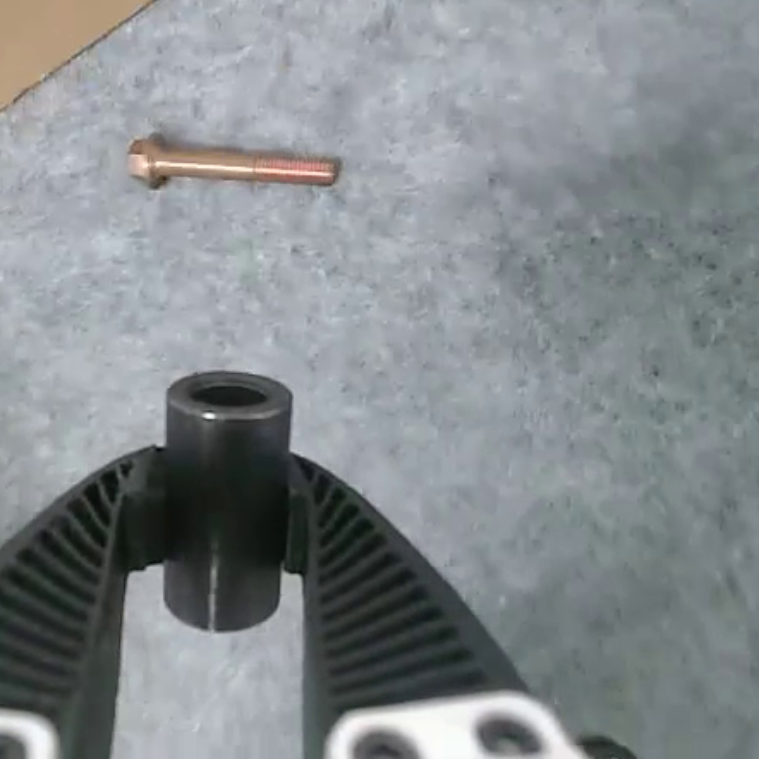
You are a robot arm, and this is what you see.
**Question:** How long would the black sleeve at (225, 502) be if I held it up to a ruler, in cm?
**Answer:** 4.0 centimeters

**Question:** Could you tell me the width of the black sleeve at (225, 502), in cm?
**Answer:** 1.8 centimeters

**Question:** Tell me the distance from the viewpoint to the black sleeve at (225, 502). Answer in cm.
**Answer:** 11.1 centimeters

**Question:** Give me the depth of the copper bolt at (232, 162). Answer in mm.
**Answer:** 282 millimeters

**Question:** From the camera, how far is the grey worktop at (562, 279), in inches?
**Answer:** 10.2 inches

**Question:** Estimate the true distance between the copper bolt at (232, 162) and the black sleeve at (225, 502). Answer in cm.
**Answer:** 19.2 centimeters

